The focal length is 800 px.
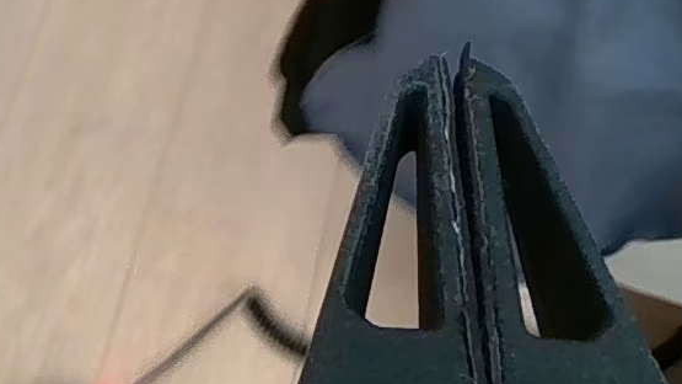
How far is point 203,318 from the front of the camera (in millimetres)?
873

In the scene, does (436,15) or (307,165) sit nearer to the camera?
(436,15)

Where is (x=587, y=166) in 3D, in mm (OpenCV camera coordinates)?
(108, -12, 339)

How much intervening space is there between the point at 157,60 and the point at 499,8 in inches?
27.73

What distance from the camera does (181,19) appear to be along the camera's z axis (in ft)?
3.259

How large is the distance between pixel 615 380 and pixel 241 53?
0.926 metres

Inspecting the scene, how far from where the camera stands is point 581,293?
3.57 inches

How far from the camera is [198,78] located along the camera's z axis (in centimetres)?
96.4

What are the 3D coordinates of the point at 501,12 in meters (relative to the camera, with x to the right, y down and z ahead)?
(0.072, -0.079, 0.340)

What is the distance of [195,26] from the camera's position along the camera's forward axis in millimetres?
989

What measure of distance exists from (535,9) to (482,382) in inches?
11.08

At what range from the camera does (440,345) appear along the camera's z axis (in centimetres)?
8.1

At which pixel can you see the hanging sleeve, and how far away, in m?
(329, 17), 0.471 m

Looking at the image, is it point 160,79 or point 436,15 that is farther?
point 160,79

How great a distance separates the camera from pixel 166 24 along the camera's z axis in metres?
0.994

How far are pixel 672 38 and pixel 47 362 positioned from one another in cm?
75.4

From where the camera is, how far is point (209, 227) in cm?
90.3
